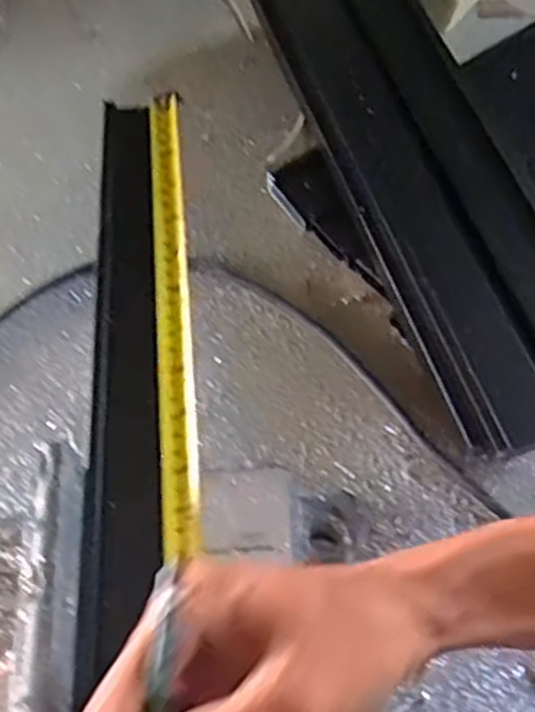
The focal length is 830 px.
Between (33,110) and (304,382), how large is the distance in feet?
1.044

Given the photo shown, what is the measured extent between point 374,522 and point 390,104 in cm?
28.4

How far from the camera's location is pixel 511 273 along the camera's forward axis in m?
0.502

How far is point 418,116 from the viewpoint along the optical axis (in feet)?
1.859

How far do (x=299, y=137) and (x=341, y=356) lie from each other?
0.621 ft

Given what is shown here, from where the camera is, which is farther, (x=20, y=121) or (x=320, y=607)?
(x=20, y=121)

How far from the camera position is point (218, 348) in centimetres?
55.0

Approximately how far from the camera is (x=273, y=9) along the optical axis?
616 millimetres

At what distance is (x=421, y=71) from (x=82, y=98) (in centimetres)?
26.4

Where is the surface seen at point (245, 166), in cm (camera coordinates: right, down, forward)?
(-1.6, -14.2, 62.0)

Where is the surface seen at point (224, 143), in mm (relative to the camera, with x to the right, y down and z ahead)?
(-33, -162, 630)

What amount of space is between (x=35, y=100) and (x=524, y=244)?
1.298 ft

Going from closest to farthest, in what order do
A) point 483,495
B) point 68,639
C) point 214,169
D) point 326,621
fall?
point 326,621 < point 68,639 < point 483,495 < point 214,169

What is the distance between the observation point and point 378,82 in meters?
0.578

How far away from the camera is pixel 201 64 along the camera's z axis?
0.669 metres

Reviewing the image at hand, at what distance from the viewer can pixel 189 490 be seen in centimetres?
40.9

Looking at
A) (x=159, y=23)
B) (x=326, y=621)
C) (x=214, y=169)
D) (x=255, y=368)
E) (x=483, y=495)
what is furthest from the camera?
(x=159, y=23)

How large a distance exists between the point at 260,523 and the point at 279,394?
0.131 meters

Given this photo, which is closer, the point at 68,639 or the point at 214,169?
the point at 68,639

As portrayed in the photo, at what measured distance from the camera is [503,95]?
596mm

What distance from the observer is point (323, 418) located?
1.715 feet

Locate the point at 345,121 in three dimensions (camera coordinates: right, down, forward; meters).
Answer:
(0.053, -0.160, 0.564)

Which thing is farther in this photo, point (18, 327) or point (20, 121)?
point (20, 121)
